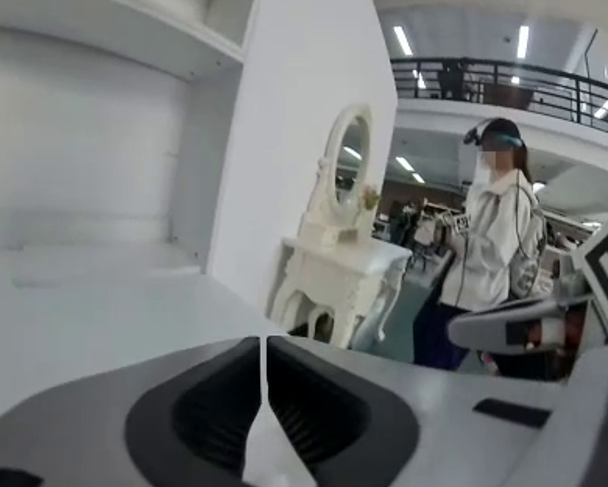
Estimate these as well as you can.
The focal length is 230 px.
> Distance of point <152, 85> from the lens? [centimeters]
Approximately 46.2 centimeters
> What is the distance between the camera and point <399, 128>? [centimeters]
Approximately 398.0 centimeters
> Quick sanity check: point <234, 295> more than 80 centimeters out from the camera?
Nope
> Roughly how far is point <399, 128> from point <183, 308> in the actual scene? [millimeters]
Approximately 4664 millimeters
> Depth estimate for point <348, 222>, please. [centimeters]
Approximately 156.2 centimeters
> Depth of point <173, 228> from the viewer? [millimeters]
Approximately 626 millimeters
